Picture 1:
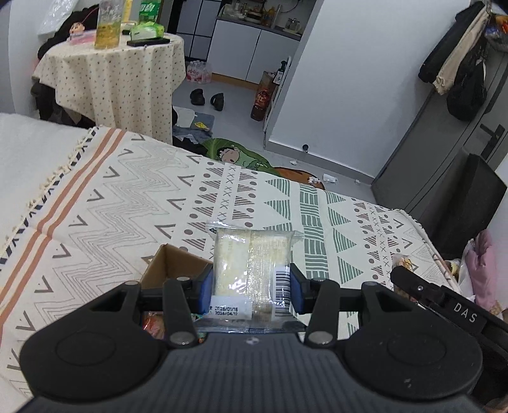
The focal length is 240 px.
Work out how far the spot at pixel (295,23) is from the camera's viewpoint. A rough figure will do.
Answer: 206 centimetres, roughly.
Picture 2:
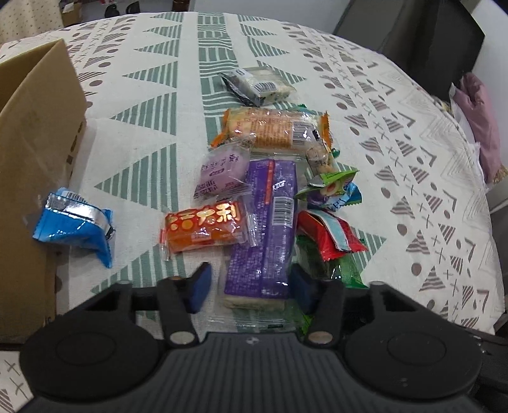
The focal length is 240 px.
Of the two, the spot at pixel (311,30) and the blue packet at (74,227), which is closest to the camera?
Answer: Closer: the blue packet at (74,227)
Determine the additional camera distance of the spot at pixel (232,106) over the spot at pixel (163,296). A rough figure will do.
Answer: The spot at pixel (232,106) is farther by 16 centimetres.
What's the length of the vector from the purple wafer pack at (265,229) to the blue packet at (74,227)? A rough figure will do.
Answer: About 12 centimetres.
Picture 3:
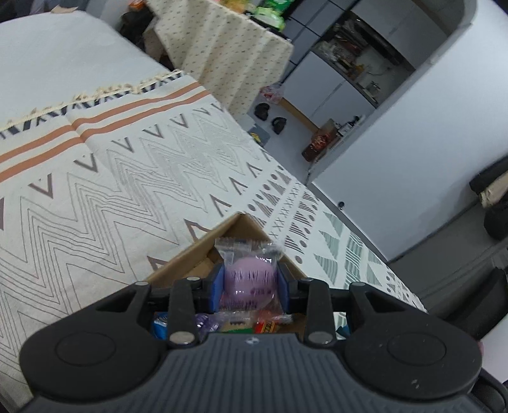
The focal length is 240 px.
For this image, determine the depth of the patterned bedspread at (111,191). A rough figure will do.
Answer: Around 28 centimetres.
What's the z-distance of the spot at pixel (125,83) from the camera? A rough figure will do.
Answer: I'd say 43 centimetres.
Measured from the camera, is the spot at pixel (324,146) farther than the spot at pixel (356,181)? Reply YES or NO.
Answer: YES.
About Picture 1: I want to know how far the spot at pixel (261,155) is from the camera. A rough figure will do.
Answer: 159 centimetres.
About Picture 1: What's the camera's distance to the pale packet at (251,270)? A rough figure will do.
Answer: It's roughly 14 centimetres from the lens.
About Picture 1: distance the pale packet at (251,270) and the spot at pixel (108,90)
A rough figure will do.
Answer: 74 centimetres or so.
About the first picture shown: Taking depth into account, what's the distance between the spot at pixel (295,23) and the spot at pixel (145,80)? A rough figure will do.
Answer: approx 242 centimetres
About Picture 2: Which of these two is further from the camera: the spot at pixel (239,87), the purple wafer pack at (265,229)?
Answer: The farther one is the spot at pixel (239,87).
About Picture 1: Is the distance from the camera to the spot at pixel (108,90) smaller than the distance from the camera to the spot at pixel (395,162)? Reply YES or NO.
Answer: YES.
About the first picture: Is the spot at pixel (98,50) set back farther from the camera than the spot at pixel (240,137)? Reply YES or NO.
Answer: NO.
